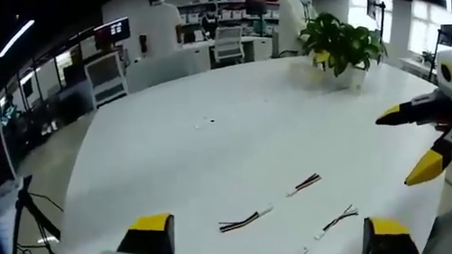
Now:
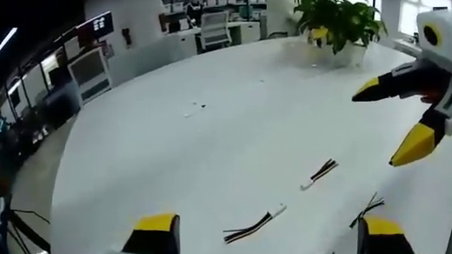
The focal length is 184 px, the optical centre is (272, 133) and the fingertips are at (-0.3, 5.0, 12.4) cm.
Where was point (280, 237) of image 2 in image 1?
[264, 233]
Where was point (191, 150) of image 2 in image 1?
[198, 156]
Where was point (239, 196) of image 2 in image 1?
[235, 196]
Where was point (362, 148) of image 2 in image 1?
[347, 165]
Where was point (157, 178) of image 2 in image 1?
[165, 178]
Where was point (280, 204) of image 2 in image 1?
[269, 204]
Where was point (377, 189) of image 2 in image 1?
[354, 201]
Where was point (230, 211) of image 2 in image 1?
[227, 208]
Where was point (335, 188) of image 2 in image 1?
[317, 197]
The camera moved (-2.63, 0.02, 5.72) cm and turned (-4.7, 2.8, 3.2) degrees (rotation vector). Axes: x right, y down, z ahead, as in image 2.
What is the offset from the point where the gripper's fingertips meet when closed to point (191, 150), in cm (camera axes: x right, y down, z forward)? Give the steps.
In image 1: (198, 156)
Lens distortion: small
Corrected for the turn = (198, 156) rotated by (4.7, -2.8, -3.2) degrees = (189, 146)
Parallax in y = 146 - 150 = -4 px, too small to triangulate
Depth by eye: about 31.5 cm
Right of the camera: about -14.8 cm
Down from the camera: about 3.0 cm
From the fingertips = (right, down, depth) - fingertips = (-14.8, 3.0, 31.5) - (-0.3, 5.0, 12.4) = (-14.5, -2.0, 19.1) cm
Between the fingers? no
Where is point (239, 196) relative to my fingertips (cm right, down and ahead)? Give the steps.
In image 1: (235, 196)
Lens distortion: too large to triangulate
Depth by eye: about 24.4 cm
Right of the camera: about -4.6 cm
Down from the camera: about 8.7 cm
From the fingertips = (right, down, depth) - fingertips = (-4.6, 8.7, 24.4) - (-0.3, 5.0, 12.4) = (-4.3, 3.7, 12.0) cm
Between the fingers? no
